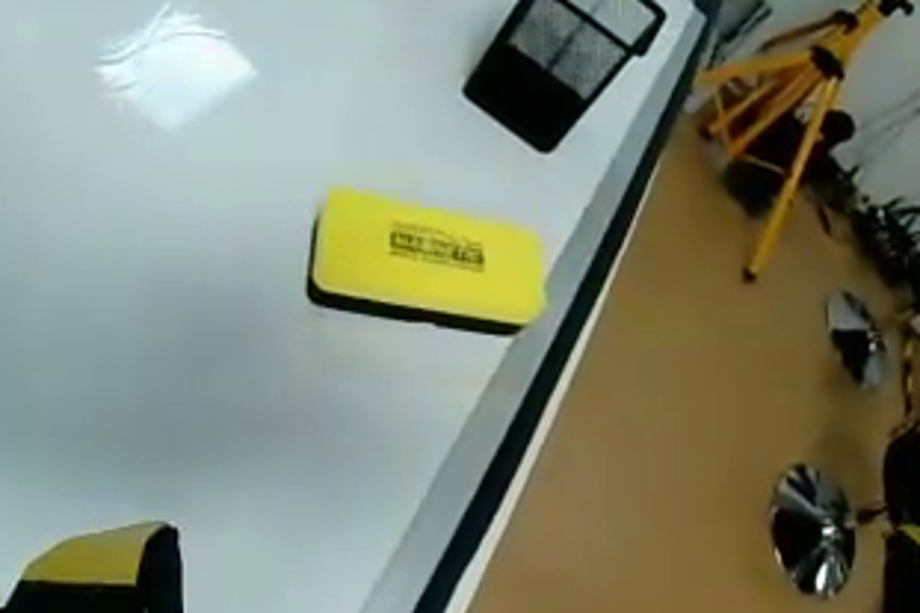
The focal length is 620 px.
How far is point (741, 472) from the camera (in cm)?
142.9
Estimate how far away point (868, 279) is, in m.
2.271
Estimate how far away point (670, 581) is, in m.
1.180
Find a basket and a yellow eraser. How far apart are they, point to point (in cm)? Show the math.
Basket: at (581, 19), depth ≈ 32.1 cm
Yellow eraser: at (389, 256), depth ≈ 26.9 cm
Gap across the image ≈ 15.8 cm
Depth gap = 32.1 - 26.9 = 5.2 cm
Straight-line distance = √(gap across the image² + depth gap²) = √(15.8² + 5.2²) = 16.6 cm
